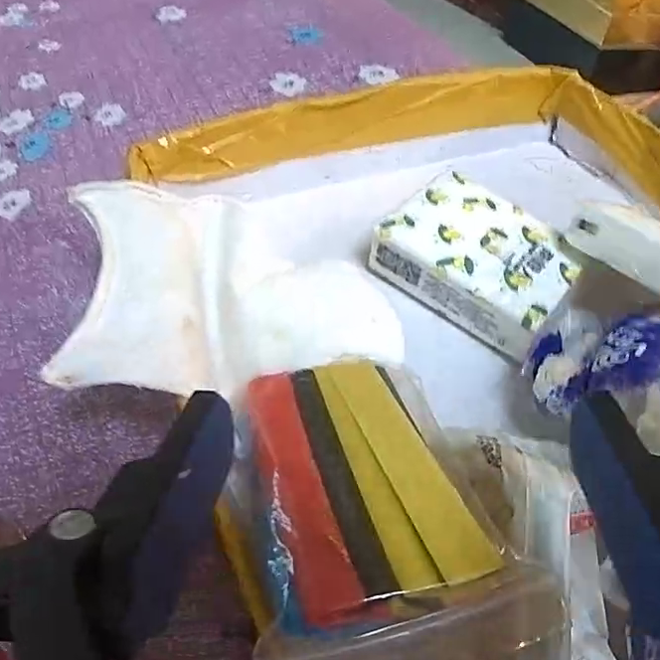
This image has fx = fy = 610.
Operator: Is a white cloth in the frame? Write 1 for yes and 0 for no.
Robot: 1
Operator: Can you estimate how wide the lemon-print tissue pack actually is?
Robot: 70 millimeters.
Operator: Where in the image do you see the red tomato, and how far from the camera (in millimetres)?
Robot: Can't see any red tomato.
